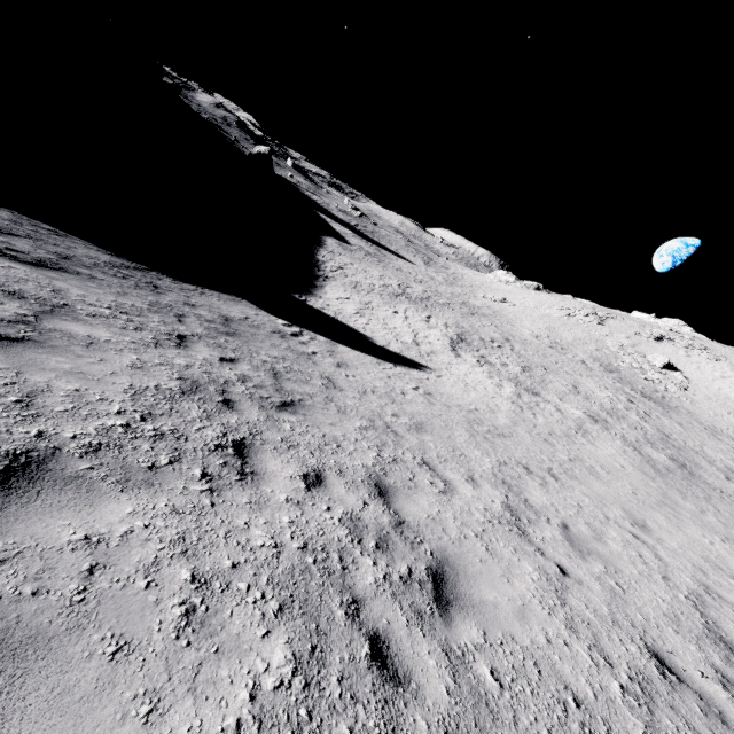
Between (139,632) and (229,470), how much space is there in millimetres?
2069

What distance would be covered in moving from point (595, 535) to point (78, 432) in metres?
8.90

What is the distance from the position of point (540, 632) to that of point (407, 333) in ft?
68.6

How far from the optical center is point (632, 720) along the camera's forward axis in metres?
3.36

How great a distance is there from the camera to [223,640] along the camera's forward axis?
2.35 metres

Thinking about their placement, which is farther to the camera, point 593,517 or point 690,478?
point 690,478

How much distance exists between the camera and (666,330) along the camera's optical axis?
175 ft

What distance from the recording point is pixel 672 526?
1002cm

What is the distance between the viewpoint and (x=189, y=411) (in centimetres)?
503

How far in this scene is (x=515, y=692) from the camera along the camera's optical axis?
3068 mm

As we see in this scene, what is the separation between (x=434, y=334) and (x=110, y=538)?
24627 millimetres

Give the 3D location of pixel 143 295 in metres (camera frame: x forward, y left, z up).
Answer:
(9.49, 5.77, 1.85)

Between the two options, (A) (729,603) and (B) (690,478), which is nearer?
(A) (729,603)

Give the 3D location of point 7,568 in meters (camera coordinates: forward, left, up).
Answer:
(2.16, 2.12, -1.18)

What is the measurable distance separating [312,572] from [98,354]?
4.36 meters

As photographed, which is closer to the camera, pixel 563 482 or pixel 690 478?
pixel 563 482

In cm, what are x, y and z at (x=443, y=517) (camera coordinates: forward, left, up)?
(556, -116, -229)

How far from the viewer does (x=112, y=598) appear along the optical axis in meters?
2.28

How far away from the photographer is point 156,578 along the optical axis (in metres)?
2.54

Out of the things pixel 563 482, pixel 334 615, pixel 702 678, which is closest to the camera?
pixel 334 615

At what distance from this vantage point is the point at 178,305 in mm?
10320

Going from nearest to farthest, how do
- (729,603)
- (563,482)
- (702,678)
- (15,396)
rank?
(15,396)
(702,678)
(729,603)
(563,482)

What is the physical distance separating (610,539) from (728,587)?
265 centimetres
